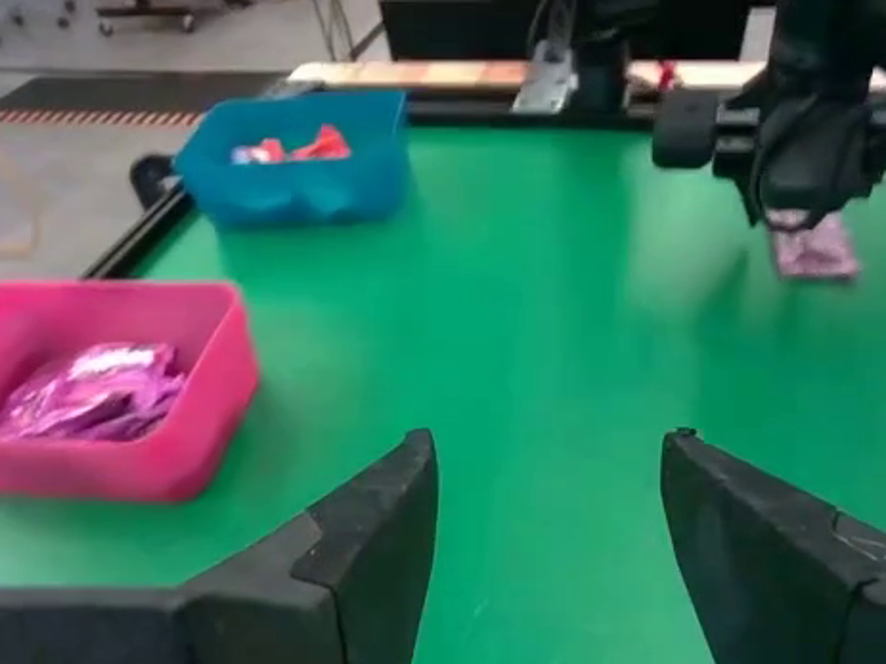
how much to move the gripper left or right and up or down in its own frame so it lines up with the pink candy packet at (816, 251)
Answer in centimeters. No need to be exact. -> Shift 23 cm right and 3 cm down.
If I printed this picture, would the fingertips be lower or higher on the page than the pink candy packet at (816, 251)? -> In the picture, the fingertips appear lower than the pink candy packet at (816, 251).
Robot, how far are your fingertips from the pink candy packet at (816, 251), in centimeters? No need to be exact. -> It's 42 cm.
